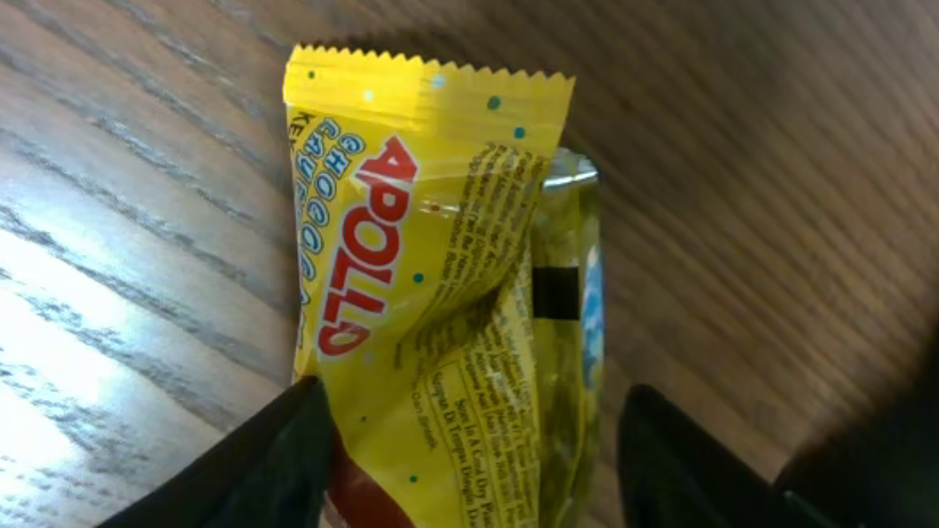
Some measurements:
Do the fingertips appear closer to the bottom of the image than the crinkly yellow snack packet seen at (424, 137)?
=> Yes.
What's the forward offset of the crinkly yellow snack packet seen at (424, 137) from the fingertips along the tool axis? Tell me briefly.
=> Roughly 0.007 metres ahead of the tips.
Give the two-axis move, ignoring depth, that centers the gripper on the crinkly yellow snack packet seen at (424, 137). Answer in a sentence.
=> Translate 0.006 metres left and 0.046 metres up.
